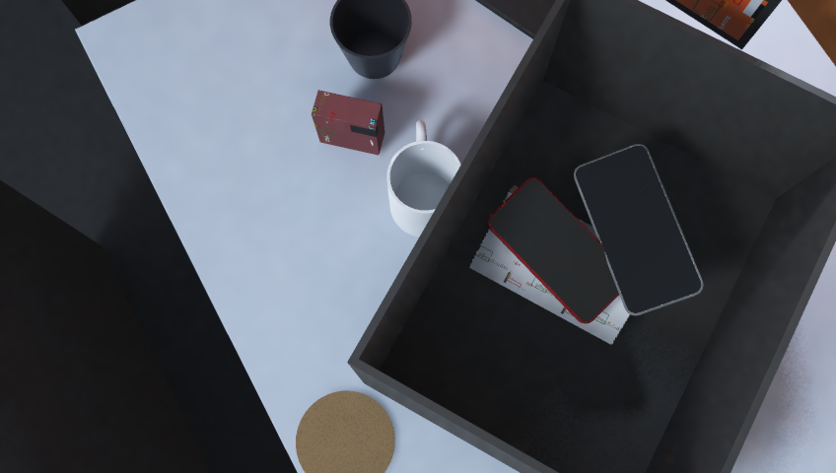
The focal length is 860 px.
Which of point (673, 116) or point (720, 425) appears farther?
point (673, 116)

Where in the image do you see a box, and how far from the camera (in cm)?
(348, 122), 87.5 cm

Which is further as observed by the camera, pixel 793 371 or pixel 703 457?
pixel 793 371

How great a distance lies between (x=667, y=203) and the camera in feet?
2.727

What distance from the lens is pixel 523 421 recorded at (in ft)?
2.886

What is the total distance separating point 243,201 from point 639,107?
0.440m

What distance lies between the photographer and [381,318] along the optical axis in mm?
687

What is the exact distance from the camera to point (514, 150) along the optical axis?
952mm

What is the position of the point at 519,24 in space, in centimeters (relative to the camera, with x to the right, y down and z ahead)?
(11.6, -24.4, 98.2)

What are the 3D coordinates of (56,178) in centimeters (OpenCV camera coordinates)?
(-69.4, -11.1, 164.5)

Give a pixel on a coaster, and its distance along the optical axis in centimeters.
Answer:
(345, 436), 87.5 centimeters

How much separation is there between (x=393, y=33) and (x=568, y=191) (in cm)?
26.7

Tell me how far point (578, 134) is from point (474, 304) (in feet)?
0.739

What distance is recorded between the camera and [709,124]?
870 millimetres

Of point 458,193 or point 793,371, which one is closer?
point 458,193

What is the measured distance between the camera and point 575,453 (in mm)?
872

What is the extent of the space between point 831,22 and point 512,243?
1.728ft

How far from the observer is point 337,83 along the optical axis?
3.198ft

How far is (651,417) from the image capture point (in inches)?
34.67
